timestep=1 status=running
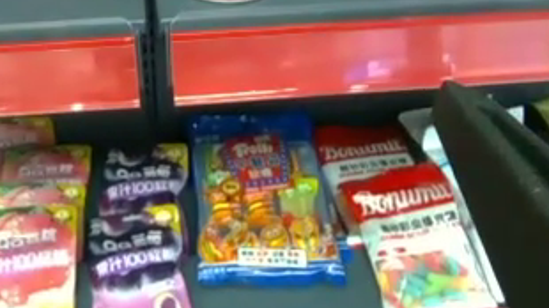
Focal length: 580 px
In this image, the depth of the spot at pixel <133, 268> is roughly 63.8 centimeters.
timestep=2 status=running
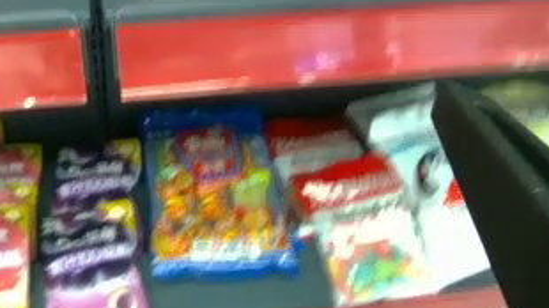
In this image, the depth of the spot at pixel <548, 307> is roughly 10.2 centimeters.
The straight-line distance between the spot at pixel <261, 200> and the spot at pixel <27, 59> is 44.2 centimeters.
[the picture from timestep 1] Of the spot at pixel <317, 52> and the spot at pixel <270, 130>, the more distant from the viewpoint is the spot at pixel <270, 130>.
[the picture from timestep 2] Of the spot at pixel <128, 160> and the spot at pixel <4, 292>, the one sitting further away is the spot at pixel <128, 160>.
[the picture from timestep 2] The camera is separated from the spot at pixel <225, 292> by 64.7 centimeters.
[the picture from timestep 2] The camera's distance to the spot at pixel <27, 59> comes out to 28.3 centimeters.
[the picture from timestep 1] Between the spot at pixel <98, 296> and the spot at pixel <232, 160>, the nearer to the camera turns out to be the spot at pixel <98, 296>.
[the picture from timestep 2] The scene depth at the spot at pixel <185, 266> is 63.3 centimeters.
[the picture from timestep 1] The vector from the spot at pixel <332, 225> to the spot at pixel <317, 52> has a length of 40.6 centimeters.
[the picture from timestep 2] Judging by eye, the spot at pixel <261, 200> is 69.8 centimeters from the camera.
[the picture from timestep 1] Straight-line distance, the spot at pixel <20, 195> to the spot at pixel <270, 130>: 32.4 centimeters.
